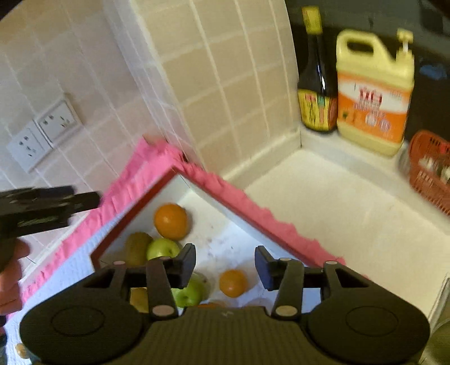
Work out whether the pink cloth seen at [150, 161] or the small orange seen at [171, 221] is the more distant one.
the pink cloth
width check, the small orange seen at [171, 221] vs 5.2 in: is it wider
no
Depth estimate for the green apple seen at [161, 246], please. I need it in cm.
28.5 cm
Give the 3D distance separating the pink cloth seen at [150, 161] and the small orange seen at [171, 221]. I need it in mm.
203 mm
